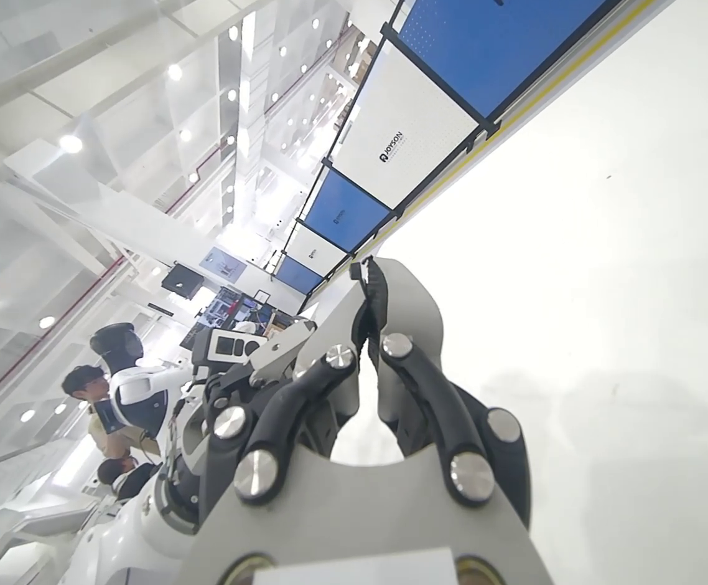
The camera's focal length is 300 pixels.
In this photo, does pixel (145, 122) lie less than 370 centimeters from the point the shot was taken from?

No

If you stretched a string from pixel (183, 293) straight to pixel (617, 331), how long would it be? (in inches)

245.1 inches

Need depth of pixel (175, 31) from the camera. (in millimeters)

I'd say 4784 millimeters.

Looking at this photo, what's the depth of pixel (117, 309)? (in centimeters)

Roughly 607.4 centimeters from the viewpoint.

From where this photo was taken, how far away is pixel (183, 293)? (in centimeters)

544.6 centimeters.

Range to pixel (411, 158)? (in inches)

It's about 103.3 inches away.

